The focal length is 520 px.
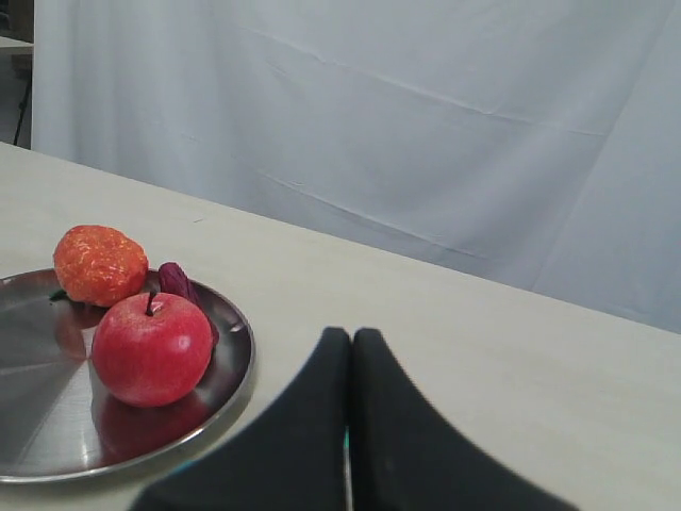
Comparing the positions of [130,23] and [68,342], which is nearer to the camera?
[68,342]

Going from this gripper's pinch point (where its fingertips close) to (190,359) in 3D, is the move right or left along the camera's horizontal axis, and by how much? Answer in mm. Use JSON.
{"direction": "left", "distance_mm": 108}

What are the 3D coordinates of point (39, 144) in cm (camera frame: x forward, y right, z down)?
(114.6, -64.8, -19.4)

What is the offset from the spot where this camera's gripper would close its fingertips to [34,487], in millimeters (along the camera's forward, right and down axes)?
(198, -185, 119)

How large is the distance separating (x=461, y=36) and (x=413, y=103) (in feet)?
0.46

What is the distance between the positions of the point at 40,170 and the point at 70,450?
55.7 cm

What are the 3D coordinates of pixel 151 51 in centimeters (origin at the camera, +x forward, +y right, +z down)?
(108.4, -38.5, -37.4)

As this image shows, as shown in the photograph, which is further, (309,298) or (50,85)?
(50,85)

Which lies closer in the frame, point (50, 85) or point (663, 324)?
point (663, 324)

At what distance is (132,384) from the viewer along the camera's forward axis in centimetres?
36.1

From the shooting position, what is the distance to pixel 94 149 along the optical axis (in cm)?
120.5

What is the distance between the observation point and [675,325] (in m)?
0.98

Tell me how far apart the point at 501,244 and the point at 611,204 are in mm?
203

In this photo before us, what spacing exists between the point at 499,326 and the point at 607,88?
0.54m

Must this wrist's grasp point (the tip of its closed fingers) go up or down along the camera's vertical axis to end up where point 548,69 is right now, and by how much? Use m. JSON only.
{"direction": "up", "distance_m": 0.316}

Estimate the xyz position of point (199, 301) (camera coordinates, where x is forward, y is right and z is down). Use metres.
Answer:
(0.500, -0.133, 0.065)

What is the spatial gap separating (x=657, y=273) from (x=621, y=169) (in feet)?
0.68

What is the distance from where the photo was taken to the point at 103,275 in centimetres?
46.6

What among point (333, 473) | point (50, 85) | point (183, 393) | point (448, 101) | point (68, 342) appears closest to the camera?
point (333, 473)

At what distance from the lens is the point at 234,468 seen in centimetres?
6.1

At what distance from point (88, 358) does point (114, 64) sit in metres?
0.86

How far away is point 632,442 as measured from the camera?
0.44 m

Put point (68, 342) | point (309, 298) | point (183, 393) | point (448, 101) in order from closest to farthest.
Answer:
point (183, 393)
point (68, 342)
point (309, 298)
point (448, 101)

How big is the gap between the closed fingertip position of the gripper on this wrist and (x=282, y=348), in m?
0.37

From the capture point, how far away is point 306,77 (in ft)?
3.39

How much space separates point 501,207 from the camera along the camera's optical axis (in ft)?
3.33

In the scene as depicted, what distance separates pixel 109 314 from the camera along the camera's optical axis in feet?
1.25
